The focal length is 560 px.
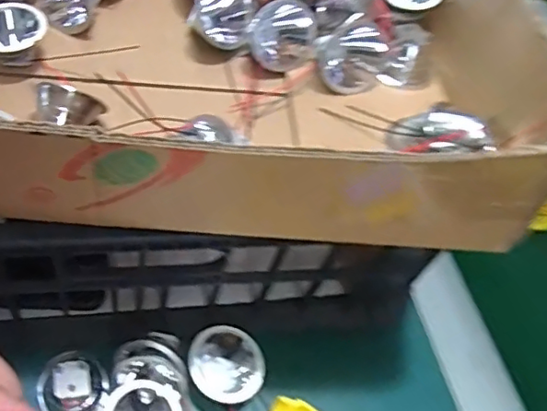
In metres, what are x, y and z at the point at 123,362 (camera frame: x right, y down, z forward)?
(-0.093, 0.095, 0.351)

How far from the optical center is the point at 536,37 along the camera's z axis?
1.015 feet

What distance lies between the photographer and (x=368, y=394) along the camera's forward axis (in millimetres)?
419

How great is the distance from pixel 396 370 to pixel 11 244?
0.904 feet

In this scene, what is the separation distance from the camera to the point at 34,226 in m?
0.27

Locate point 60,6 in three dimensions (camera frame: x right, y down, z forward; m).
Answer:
(-0.137, -0.128, 0.331)

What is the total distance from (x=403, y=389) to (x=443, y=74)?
0.21 m

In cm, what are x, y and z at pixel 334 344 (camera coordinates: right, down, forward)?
(3.7, 9.1, 42.0)

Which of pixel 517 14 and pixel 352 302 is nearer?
pixel 517 14

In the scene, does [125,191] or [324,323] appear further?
[324,323]

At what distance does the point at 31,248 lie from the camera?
0.28 meters

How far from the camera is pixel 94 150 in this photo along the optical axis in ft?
0.73

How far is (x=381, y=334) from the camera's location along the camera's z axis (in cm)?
43.0

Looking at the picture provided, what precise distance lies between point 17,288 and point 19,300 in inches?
2.14

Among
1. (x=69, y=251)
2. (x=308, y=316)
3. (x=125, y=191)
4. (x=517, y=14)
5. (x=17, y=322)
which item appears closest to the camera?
(x=125, y=191)

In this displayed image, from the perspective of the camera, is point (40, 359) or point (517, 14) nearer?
point (517, 14)

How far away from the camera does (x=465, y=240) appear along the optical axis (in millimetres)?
306

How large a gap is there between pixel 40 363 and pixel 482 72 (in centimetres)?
33.3

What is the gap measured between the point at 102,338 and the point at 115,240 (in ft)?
0.43

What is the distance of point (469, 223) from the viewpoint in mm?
297

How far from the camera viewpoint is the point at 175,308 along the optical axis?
401 millimetres

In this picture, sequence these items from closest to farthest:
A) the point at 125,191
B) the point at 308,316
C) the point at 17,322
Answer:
the point at 125,191, the point at 17,322, the point at 308,316

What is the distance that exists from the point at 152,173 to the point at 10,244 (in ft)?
0.30
